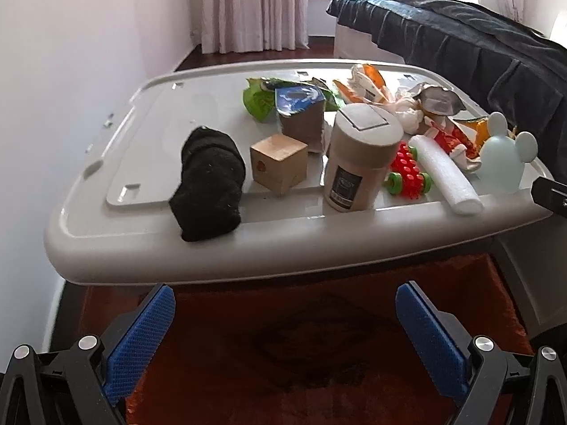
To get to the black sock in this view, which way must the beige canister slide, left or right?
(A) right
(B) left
B
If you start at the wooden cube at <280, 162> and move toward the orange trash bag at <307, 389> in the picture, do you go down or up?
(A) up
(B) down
B
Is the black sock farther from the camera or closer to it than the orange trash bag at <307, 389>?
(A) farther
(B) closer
B
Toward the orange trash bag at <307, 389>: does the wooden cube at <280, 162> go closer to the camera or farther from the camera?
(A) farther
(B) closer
A
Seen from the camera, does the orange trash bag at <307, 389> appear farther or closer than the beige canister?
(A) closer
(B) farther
B
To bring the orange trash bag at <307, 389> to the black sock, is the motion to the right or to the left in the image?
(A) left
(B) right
A
